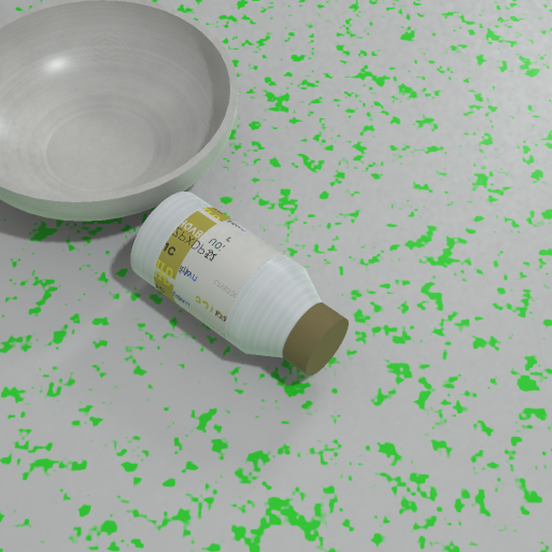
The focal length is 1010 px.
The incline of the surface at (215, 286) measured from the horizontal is 44 degrees.
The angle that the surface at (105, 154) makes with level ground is 0 degrees.
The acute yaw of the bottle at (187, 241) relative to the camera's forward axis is 52 degrees.
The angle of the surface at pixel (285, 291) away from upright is 62 degrees.
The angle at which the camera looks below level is 53 degrees.
